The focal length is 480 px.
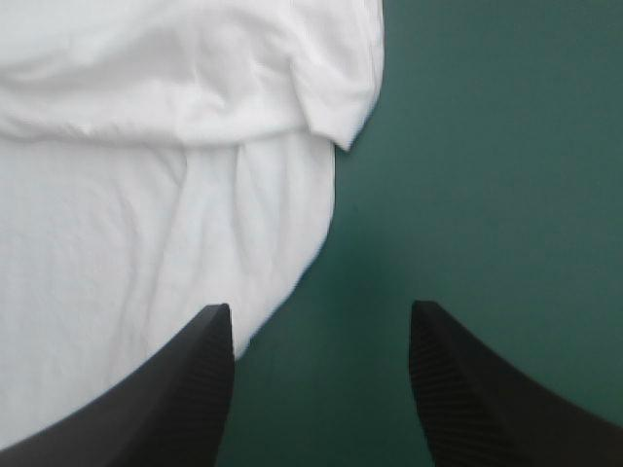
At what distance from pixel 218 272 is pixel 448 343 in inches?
9.21

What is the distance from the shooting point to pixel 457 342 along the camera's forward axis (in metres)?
0.095

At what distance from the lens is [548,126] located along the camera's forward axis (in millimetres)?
313

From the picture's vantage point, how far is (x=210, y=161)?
323 mm

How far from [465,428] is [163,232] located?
0.269 m

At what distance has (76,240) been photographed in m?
0.324

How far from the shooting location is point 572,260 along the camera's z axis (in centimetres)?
30.7

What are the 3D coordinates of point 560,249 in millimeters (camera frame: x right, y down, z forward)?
(158, 24, 307)

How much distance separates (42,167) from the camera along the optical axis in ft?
1.079

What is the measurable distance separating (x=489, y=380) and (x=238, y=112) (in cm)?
27.0

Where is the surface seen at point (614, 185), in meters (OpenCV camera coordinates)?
(0.193, -0.016, 0.308)

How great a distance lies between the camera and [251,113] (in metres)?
0.321

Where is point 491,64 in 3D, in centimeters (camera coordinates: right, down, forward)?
(11.8, -9.6, 31.7)

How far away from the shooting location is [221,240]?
0.314 meters

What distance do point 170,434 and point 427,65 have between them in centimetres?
29.4

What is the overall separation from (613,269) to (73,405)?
1.165 ft

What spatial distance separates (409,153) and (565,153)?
98 mm

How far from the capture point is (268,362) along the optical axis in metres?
0.314
